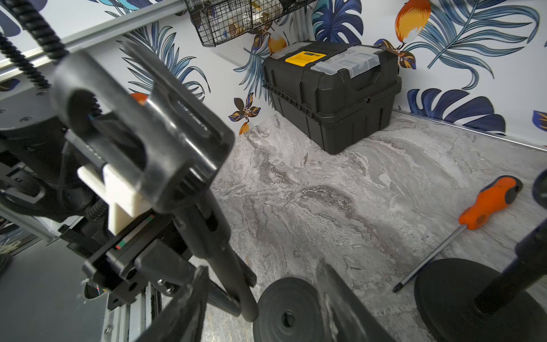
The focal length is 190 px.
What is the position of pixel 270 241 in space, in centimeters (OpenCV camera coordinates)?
(1.1, 13.6, 37.6)

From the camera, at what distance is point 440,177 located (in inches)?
14.44

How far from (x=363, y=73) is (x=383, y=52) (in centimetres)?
5.5

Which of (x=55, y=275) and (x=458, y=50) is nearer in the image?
(x=458, y=50)

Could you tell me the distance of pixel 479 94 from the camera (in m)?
0.41

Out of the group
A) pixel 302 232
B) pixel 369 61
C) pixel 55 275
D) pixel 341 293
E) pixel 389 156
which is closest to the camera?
pixel 341 293

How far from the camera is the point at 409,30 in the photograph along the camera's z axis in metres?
0.46

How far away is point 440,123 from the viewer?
0.47 meters

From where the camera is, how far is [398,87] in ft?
1.42

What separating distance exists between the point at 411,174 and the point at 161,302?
1.771ft

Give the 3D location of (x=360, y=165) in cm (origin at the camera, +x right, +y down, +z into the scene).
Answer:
(22.2, -0.4, 44.6)

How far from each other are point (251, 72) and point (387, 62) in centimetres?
46.4

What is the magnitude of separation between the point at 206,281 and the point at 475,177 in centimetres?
48.5

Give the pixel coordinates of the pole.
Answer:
(225,260)

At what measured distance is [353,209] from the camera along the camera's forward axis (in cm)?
37.2

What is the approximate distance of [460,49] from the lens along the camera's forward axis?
401 mm

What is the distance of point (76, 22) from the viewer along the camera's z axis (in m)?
0.46

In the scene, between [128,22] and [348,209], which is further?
[128,22]
